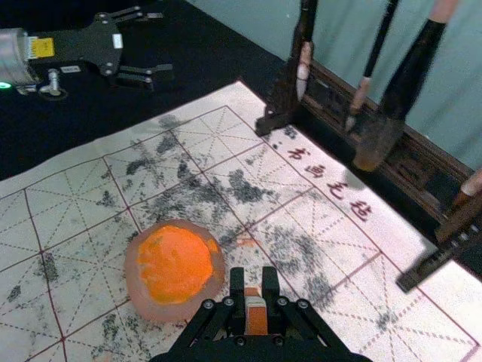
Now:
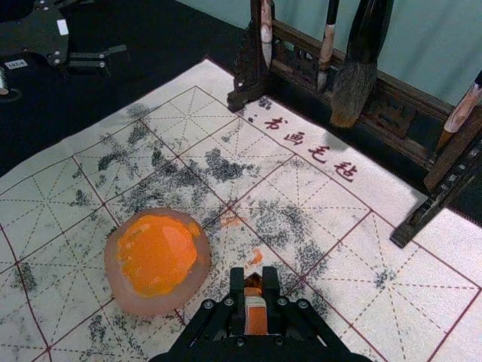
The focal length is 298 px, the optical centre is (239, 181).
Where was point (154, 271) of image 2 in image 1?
[171, 280]
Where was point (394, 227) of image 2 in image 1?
[401, 271]
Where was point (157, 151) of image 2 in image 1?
[183, 164]
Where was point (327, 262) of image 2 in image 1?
[334, 296]
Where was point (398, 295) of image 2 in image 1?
[398, 338]
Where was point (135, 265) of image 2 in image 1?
[153, 271]
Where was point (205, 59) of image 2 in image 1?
[238, 81]
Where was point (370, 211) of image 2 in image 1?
[380, 253]
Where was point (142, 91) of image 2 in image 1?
[175, 103]
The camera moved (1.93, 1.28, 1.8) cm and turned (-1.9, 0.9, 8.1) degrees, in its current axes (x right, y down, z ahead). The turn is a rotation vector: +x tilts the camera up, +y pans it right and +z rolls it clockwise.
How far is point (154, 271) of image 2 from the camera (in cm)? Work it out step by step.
Same point in image 1: (171, 280)
Lens distortion: small
With the camera's turn undone = (171, 280) rotated by (1.9, -0.9, -8.1) degrees = (181, 278)
Parallax in x = 181 - 154 = 27 px
Pixels from centre = 181 - 239 = -58 px
Depth = (focal length * move right - pixels from centre * move ahead) / parallax = (298 * 1.93 - (-58) * 1.8) / 27 = (575.14 - (-104.4)) / 27 = 679.54 / 27 = 25.2 cm
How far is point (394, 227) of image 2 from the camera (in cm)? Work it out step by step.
Same point in image 1: (401, 271)
Lens distortion: small
With the camera's turn undone = (401, 271) rotated by (1.9, -0.9, -8.1) degrees = (404, 237)
Parallax in x = 404 - 394 = 10 px
Pixels from centre = 404 - 239 = 165 px
Depth = (focal length * move right - pixels from centre * move ahead) / parallax = (298 * 1.93 - 165 * 1.8) / 10 = (575.14 - 297) / 10 = 278.14 / 10 = 27.8 cm
